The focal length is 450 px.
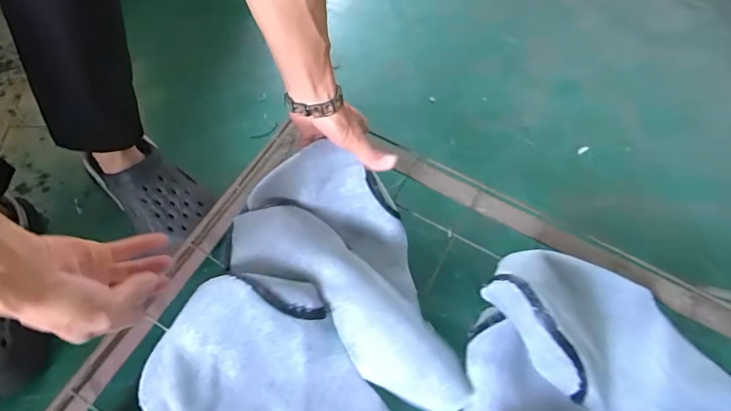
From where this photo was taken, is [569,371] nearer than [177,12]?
Yes

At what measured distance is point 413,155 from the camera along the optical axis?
0.694m

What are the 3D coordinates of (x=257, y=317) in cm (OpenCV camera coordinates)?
(-11.7, 11.9, 48.4)

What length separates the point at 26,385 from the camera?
550mm

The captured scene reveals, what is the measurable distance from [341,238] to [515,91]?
61.8 cm

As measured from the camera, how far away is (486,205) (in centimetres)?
68.8

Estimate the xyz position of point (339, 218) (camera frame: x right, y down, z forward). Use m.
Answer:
(-0.036, 0.015, 0.596)

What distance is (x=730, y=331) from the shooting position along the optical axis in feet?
2.198

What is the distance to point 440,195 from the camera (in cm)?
71.0

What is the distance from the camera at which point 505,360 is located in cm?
54.0

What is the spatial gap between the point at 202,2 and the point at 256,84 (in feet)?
1.544

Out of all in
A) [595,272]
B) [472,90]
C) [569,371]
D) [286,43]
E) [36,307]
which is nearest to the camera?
[36,307]

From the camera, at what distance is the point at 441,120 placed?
960 millimetres

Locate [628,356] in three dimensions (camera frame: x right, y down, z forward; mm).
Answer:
(309, 178, 609)

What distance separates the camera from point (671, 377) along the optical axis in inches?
23.95

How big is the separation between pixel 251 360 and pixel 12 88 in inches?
29.07

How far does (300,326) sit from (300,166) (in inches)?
8.10

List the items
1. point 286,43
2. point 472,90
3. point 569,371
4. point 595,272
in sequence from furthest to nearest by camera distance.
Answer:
point 472,90 → point 595,272 → point 569,371 → point 286,43

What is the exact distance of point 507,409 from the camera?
20.91 inches

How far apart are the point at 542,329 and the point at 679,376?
0.702ft

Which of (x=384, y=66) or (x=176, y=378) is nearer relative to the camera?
(x=176, y=378)

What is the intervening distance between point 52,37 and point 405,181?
49.7 cm
